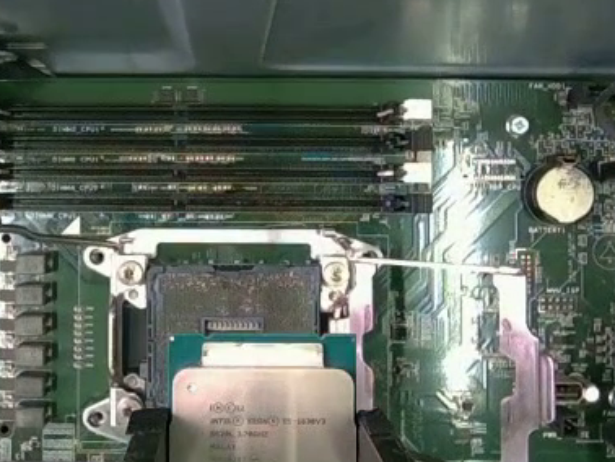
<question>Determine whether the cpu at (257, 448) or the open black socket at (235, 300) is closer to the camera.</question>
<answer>It looks like the cpu is nearer.</answer>
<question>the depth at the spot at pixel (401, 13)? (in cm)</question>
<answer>Maybe 15.8 cm.</answer>
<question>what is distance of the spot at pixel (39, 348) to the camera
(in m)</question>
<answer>It's about 0.210 m away.</answer>
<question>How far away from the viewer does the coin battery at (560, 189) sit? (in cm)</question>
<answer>It's roughly 23.1 cm from the lens.</answer>
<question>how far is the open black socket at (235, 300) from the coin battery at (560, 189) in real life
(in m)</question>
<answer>About 0.117 m.</answer>
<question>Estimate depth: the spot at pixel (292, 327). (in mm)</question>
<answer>Looks like 224 mm.</answer>
